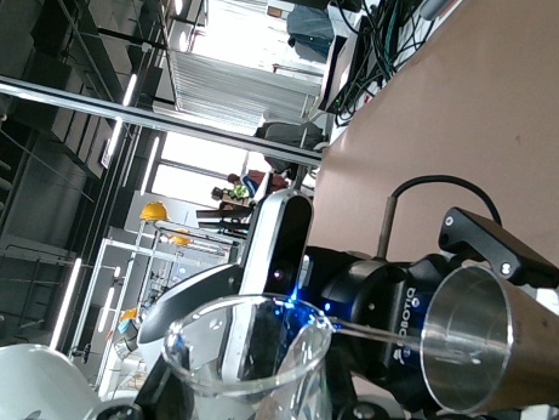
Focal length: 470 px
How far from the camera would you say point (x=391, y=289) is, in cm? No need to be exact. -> 29 cm
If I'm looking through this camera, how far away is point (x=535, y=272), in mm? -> 224 mm
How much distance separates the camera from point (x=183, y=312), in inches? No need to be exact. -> 14 in
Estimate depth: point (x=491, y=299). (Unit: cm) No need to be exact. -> 19 cm
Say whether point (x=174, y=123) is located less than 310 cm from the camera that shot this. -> yes
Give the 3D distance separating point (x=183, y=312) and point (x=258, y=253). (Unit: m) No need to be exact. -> 0.10 m
